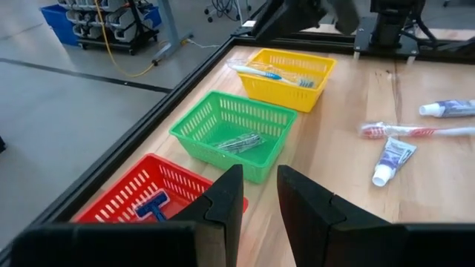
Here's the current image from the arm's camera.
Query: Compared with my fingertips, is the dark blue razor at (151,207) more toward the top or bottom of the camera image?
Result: bottom
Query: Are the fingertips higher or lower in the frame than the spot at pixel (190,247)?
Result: higher
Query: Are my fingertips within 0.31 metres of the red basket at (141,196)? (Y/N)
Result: Y
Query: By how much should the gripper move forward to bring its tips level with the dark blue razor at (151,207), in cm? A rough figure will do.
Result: 15 centimetres
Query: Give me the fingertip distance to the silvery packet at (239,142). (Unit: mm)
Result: 257 millimetres
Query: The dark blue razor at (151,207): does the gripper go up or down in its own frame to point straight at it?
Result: down
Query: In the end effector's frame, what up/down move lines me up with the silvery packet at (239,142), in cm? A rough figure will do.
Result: down by 8 centimetres
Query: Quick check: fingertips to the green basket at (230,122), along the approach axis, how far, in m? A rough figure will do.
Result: 0.30 metres
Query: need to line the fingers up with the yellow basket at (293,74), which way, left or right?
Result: right
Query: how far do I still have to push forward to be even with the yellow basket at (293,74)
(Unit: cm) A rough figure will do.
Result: 39 centimetres
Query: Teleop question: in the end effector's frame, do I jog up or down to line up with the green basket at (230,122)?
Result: down
